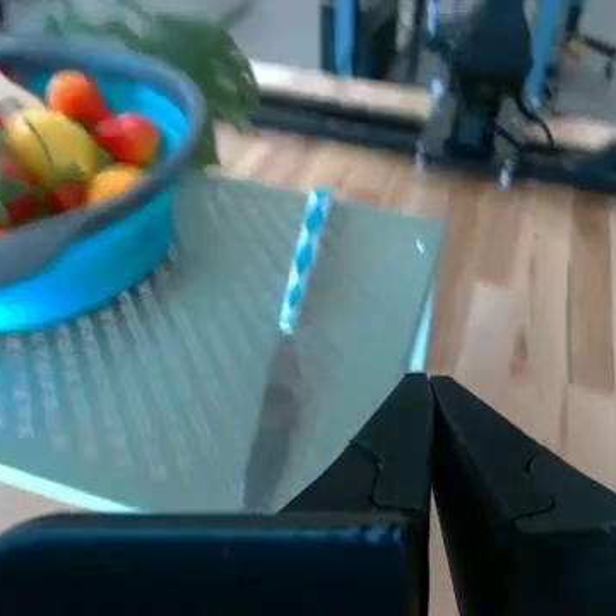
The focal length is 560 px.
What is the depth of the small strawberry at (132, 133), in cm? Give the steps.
Physical span ≈ 3.0 cm
Endpoints: (111, 155), (148, 118)
Span in pixels = √((148 − 111)² + (155 − 118)²) = 52 px
Distance = focal length × physical span ÷ span in pixels = 560 × 3.0 ÷ 52 = 32.3 cm
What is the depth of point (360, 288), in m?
0.312
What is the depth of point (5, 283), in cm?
19.4
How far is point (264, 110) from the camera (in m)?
0.753
